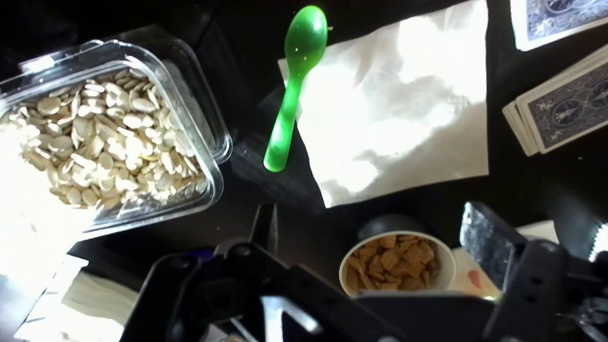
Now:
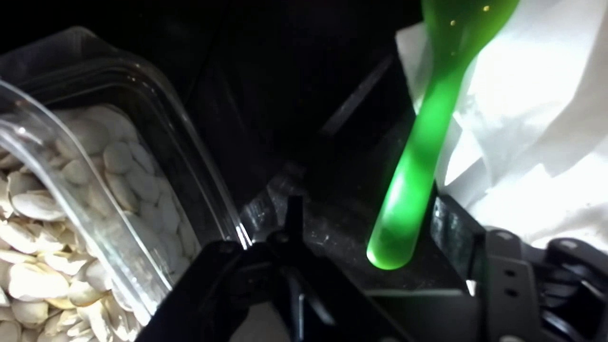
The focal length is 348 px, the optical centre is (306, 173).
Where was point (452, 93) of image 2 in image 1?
[298, 89]
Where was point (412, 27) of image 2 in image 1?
[283, 59]
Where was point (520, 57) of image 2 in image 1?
[329, 77]
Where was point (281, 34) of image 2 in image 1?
[226, 52]
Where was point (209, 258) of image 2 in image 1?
on the gripper
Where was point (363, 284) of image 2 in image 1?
[263, 179]
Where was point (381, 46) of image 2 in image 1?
[270, 63]
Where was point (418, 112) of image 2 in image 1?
[286, 95]
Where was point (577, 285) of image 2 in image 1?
on the gripper
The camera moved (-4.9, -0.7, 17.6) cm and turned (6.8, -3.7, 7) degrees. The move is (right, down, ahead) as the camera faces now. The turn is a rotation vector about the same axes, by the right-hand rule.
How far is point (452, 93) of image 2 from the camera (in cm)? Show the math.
Same point in image 1: (298, 89)
Lens distortion: small
Corrected for the turn = (298, 89) rotated by (-6.8, 3.7, -7) degrees = (313, 132)
Shift in x = 313 - 452 = -139 px
Pixels from centre = 313 - 306 = 7 px
Depth = (focal length * move right - pixels from centre * move ahead) / shift = (348 * (-4.9) - 7 * 17.6) / (-139) = (-1705.2 - 123.2) / (-139) = -1828.4 / (-139) = 13.2 cm
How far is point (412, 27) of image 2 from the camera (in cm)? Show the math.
Same point in image 1: (283, 59)
Lens distortion: small
Corrected for the turn = (283, 59) rotated by (-6.8, 3.7, -7) degrees = (295, 106)
Shift in x = 295 - 412 = -117 px
Pixels from centre = 295 - 306 = -11 px
Depth = (focal length * move right - pixels from centre * move ahead) / shift = (348 * (-4.9) - (-11) * 17.6) / (-117) = (-1705.2 - (-193.6)) / (-117) = -1511.6 / (-117) = 12.9 cm
